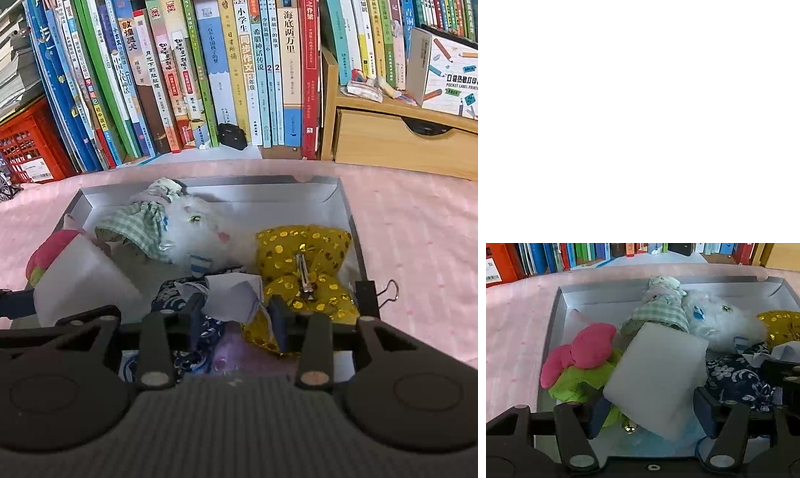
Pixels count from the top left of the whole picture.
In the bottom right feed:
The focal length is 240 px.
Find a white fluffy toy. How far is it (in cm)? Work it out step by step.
Pixel: (719, 321)
Edges: (683, 308), (755, 344)
Size in pixels = sqrt((755 - 683)^2 + (344 - 308)^2) = 80 px
Physical size ≈ 7.5 cm
Depth = focal length * physical size / size in pixels = 240 * 7.5 / 80 = 22.5 cm
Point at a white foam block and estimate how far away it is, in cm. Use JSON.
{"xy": [655, 379], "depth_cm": 13.6}
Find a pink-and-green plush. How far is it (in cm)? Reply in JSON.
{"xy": [578, 365], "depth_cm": 15.8}
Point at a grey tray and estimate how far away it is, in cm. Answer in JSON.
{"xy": [591, 296], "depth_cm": 27.4}
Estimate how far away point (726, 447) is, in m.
0.065
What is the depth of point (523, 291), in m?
0.291
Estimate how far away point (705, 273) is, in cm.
34.1
